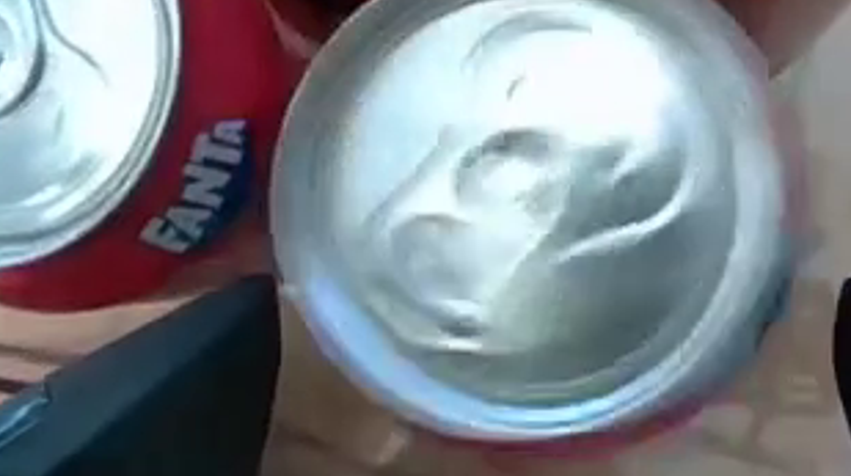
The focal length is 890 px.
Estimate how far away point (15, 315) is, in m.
0.242
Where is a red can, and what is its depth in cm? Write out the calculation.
Position in the image: (521, 199)
Endpoints: (270, 224), (781, 162)
Size in pixels = √((781 − 270)² + (224 − 162)²) = 515 px
Physical size ≈ 5.7 cm
Distance = focal length × physical size ÷ size in pixels = 890 × 5.7 ÷ 515 = 9.9 cm
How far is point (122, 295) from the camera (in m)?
0.119
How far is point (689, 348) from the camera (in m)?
0.092
